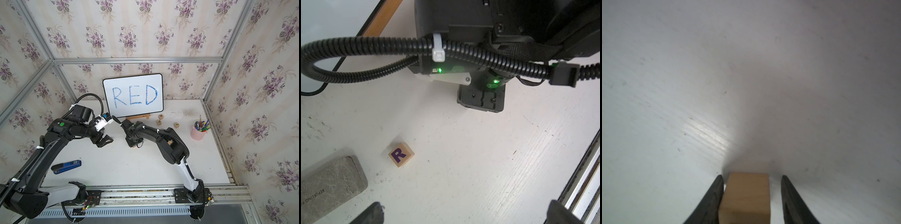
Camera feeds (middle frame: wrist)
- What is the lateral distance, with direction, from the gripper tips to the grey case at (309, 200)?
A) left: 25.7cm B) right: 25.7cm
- A)
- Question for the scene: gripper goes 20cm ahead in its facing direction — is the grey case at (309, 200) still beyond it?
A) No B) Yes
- A)
